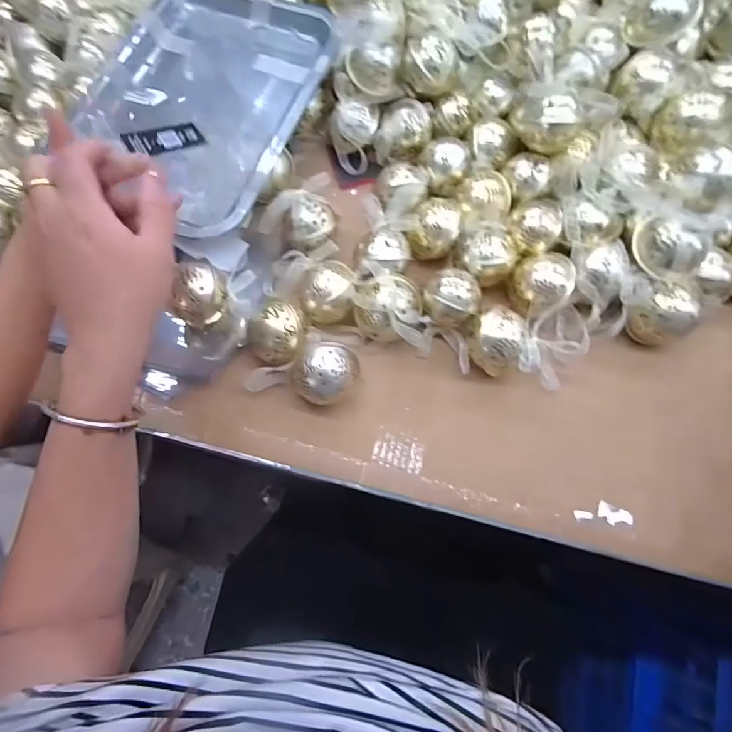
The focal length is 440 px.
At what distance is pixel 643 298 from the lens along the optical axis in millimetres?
411

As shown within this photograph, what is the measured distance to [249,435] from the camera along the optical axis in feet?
1.262

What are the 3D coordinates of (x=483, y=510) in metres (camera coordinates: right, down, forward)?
(0.097, 0.123, 0.377)

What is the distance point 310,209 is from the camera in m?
0.411

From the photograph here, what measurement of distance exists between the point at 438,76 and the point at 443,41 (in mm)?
32

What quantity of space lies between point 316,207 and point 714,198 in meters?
0.352

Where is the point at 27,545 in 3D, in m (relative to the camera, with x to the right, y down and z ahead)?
(-0.219, 0.115, 0.258)

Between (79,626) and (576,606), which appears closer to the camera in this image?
(79,626)

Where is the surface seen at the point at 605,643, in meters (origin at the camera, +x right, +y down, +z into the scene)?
(0.368, 0.434, 0.712)

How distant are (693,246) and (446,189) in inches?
8.41

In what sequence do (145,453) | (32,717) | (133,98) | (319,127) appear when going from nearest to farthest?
(32,717) → (133,98) → (319,127) → (145,453)

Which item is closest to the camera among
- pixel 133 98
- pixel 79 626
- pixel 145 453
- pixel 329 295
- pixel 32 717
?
pixel 32 717

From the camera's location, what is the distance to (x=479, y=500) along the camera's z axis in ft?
1.246

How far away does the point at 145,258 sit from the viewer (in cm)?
26.4

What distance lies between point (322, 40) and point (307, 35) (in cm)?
1.9

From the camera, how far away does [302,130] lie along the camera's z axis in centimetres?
49.3

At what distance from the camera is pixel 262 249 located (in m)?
0.438

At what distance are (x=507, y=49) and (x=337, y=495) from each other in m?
0.582

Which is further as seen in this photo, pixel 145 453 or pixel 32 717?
pixel 145 453

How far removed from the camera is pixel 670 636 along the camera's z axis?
636 millimetres

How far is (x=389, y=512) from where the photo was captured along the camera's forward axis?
0.654m

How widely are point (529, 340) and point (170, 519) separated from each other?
1047 mm

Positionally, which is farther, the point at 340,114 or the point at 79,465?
the point at 340,114
